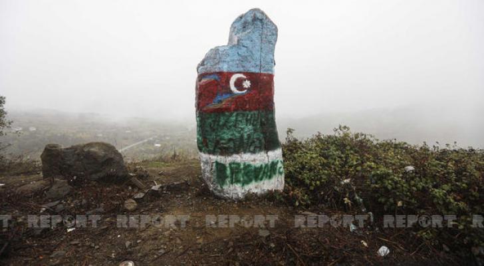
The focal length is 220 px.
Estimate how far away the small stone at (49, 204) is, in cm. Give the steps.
Edges: (41, 207), (61, 200)
Physical span ≈ 29.3 cm
Span in the image = sqrt((61 - 41)^2 + (207 - 200)^2) = 21 px
Distance = focal length * physical span / span in the image = 220 * 29.3 / 21 = 307.0 cm
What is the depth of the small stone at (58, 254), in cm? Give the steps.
Edges: (51, 254), (65, 253)
Physical span ≈ 15.6 cm
Span in the image = sqrt((65 - 51)^2 + (254 - 253)^2) = 14 px
Distance = focal length * physical span / span in the image = 220 * 15.6 / 14 = 245.1 cm
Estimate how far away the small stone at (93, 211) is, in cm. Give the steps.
Edges: (85, 212), (104, 210)
Physical span ≈ 26.0 cm
Span in the image = sqrt((104 - 85)^2 + (212 - 210)^2) = 19 px
Distance = focal length * physical span / span in the image = 220 * 26.0 / 19 = 301.1 cm
